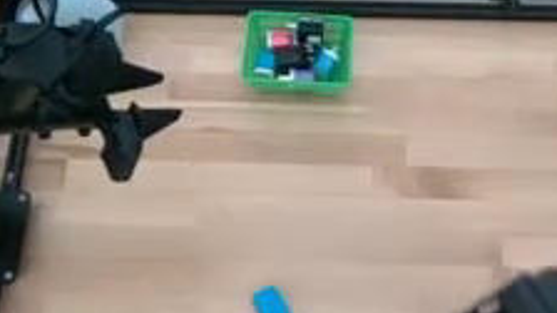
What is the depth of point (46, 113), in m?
0.745
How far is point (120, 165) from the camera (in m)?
0.747
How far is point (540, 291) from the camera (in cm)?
64.7
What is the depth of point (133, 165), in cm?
75.6
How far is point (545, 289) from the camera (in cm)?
64.7
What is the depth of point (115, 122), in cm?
75.0
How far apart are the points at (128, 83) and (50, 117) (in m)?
0.119
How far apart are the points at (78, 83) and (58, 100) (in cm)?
2.6
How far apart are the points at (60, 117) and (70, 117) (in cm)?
1.0
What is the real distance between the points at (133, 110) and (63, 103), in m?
0.066
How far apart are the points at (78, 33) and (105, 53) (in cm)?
4.1
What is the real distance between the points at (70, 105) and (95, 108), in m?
0.025
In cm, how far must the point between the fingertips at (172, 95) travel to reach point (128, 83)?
4.9
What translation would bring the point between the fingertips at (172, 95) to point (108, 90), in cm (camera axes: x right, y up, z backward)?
-6.8, 0.5, 0.6
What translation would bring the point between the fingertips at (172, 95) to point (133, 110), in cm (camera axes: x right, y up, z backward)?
-2.5, -1.9, 7.7
